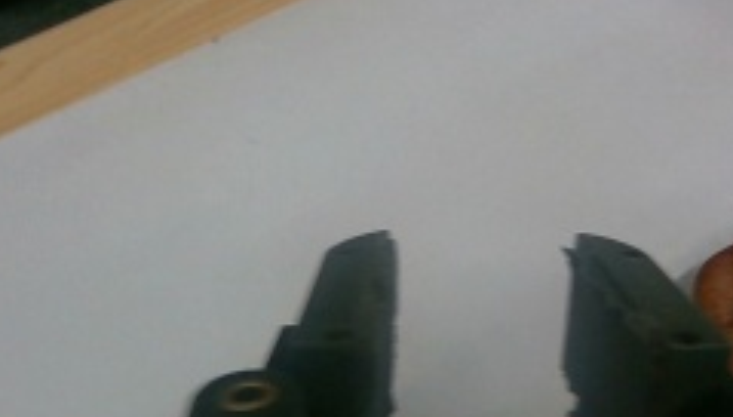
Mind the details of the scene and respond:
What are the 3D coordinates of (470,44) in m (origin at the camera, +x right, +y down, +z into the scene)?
(0.042, -0.064, 0.266)

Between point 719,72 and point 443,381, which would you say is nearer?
point 443,381

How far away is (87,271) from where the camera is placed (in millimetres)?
218

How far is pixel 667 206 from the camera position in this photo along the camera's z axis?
201 millimetres

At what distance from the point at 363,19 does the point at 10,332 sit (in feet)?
0.58

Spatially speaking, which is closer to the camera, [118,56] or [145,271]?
[145,271]

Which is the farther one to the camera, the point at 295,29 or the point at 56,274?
the point at 295,29

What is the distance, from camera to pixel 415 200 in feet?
0.71

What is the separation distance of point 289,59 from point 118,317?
0.12m

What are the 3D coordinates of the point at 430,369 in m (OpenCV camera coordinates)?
(0.018, 0.044, 0.177)

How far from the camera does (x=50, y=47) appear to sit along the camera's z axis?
1.122 feet

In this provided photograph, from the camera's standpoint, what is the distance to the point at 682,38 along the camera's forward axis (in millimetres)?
251

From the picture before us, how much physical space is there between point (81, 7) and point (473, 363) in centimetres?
158.6

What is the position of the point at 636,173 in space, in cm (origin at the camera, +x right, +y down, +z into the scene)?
(8.8, -1.1, 21.1)

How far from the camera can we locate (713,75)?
0.23m

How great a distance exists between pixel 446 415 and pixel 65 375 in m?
0.11

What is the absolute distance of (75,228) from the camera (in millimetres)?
231

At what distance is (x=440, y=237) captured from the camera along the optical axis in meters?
0.21

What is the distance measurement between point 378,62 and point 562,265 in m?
0.12

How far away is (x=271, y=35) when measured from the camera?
28.8cm

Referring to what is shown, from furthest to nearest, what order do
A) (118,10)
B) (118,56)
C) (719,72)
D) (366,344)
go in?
(118,10) → (118,56) → (719,72) → (366,344)

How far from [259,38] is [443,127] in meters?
0.10

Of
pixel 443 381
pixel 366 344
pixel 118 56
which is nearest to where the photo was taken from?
pixel 366 344
